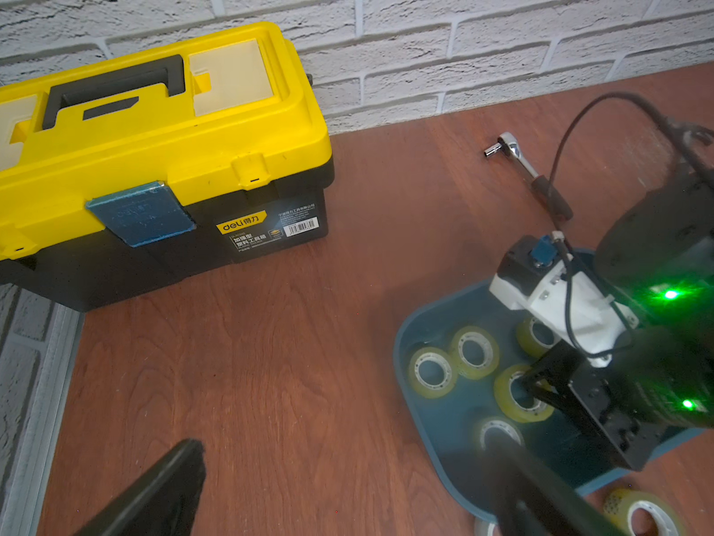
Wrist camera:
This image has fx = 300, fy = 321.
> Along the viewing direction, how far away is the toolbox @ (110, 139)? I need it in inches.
9.6 inches
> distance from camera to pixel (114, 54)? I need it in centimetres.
38.0 centimetres
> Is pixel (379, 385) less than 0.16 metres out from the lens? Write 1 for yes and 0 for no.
0
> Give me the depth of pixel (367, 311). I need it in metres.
0.362 metres
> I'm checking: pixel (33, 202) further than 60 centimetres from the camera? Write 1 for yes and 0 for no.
0
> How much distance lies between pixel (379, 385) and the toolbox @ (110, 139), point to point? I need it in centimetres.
32.5 centimetres
